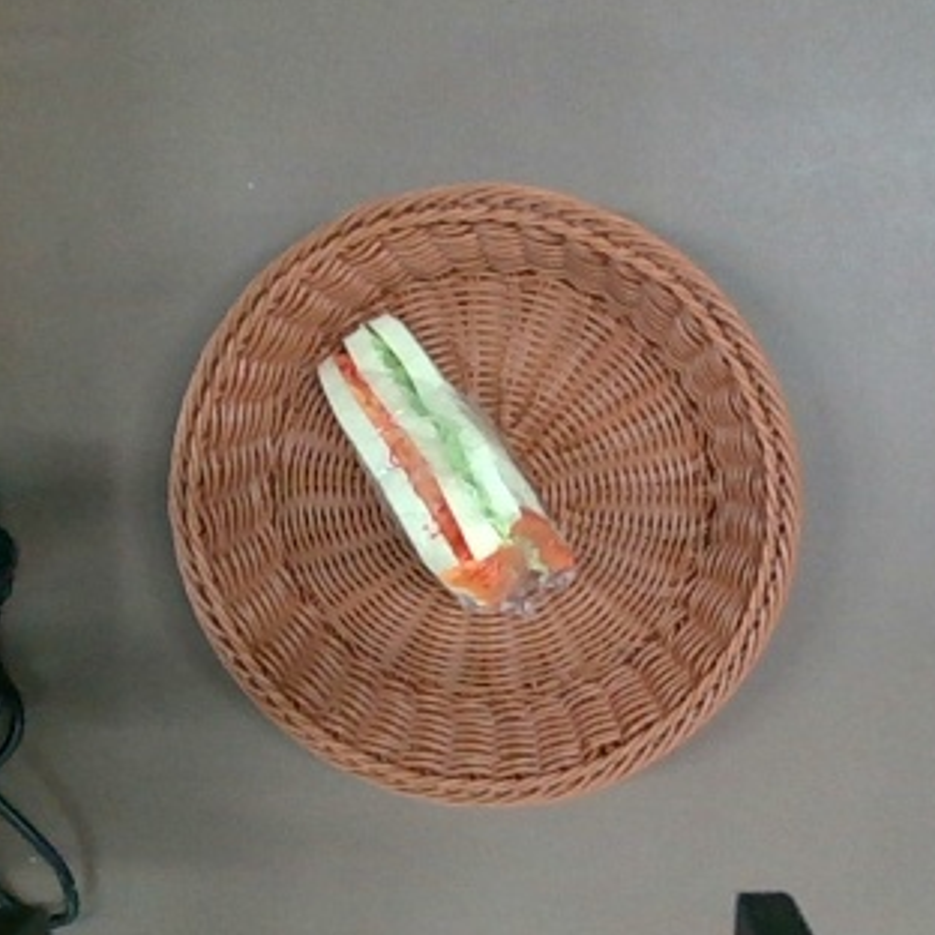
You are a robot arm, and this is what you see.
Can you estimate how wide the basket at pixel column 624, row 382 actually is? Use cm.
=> I'd estimate 29.0 cm.
